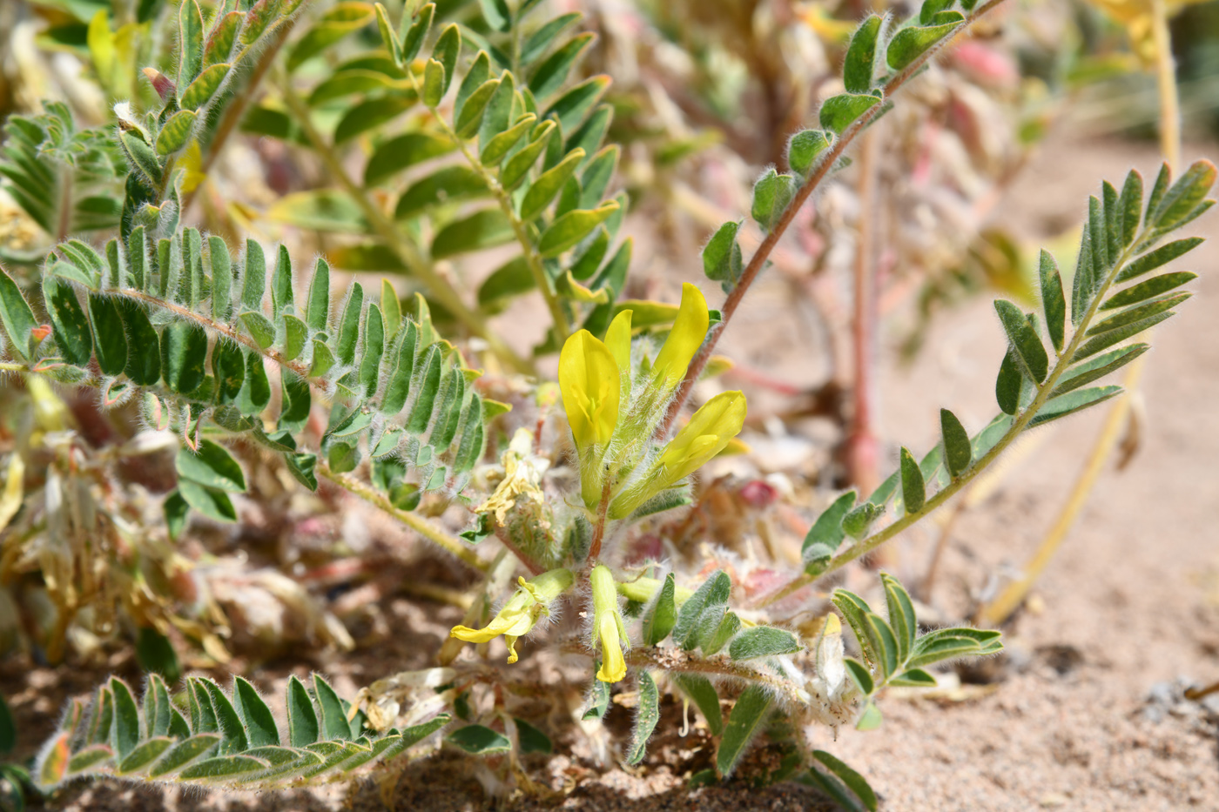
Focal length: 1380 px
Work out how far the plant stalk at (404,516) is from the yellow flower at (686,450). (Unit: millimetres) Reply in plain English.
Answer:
I get 52 mm.
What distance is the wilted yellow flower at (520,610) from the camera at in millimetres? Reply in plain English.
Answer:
The depth is 186 mm.
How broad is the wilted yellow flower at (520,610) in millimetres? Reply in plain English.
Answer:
The wilted yellow flower at (520,610): about 5 mm.
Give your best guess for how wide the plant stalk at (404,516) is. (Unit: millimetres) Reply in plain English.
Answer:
2 mm, roughly.
